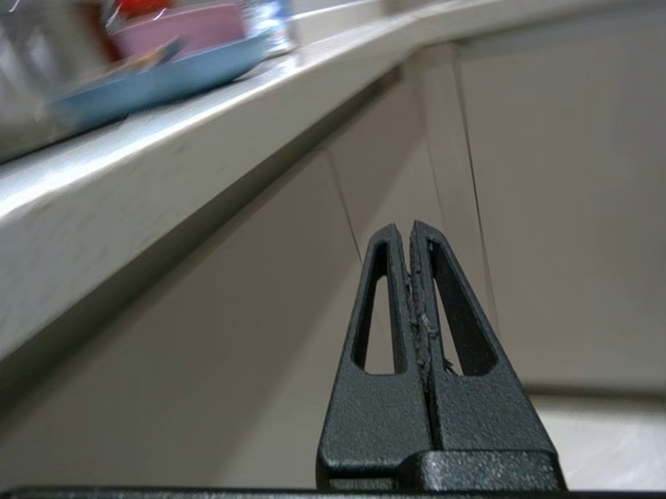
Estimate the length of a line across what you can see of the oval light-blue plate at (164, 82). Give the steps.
Real size ≈ 17.6 cm
Opposite edges: (65, 115), (266, 49)
Apparent size = √((266 − 65)² + (115 − 49)²) = 212 px
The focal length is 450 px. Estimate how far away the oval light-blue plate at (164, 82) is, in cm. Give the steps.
Distance from the camera = focal length × real size / apparent size = 450 × 17.6 / 212 = 37.4 cm
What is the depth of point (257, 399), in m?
0.314
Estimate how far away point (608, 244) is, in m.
0.770
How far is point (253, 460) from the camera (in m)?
0.306
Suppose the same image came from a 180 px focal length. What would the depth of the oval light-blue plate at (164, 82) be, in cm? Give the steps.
Distance from the camera = focal length × real size / apparent size = 180 × 17.6 / 212 = 14.9 cm
